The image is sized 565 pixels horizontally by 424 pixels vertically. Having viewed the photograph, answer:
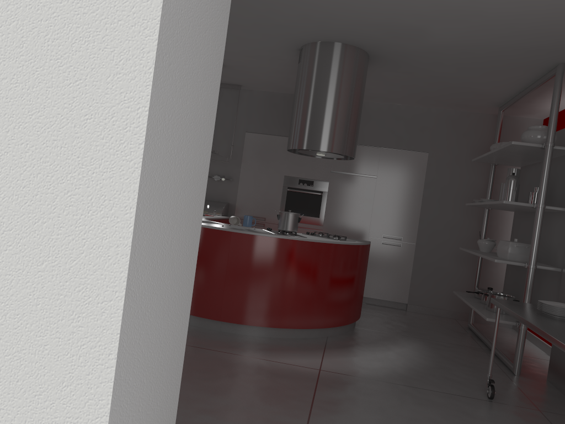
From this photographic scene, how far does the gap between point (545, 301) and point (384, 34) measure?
7.58 ft

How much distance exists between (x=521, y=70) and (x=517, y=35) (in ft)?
2.78

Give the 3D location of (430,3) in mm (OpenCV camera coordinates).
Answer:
(979, -1382, 3247)

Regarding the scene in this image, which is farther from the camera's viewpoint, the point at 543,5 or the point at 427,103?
the point at 427,103

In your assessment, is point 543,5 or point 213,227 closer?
point 543,5

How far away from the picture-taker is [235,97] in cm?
659

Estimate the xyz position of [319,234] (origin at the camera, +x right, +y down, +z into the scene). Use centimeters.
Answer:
(36, 23, 484)

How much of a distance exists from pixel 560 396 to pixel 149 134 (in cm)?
404

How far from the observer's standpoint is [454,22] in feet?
11.5

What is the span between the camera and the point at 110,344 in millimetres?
674

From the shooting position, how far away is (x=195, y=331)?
13.4ft

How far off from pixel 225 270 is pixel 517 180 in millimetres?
2696

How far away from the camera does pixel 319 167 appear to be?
6.42 metres

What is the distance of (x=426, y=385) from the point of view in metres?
3.51

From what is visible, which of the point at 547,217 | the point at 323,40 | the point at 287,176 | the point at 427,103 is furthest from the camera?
the point at 287,176

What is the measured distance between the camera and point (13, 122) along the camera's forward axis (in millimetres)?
696

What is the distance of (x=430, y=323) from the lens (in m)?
5.69

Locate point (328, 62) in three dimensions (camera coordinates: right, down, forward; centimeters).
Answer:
(40, -130, 425)

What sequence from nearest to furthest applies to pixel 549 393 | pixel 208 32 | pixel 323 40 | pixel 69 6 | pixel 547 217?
1. pixel 69 6
2. pixel 208 32
3. pixel 549 393
4. pixel 323 40
5. pixel 547 217

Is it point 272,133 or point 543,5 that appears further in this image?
point 272,133

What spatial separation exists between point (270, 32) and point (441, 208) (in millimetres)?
3261

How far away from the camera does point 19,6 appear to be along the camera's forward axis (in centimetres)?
69

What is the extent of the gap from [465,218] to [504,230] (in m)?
0.47
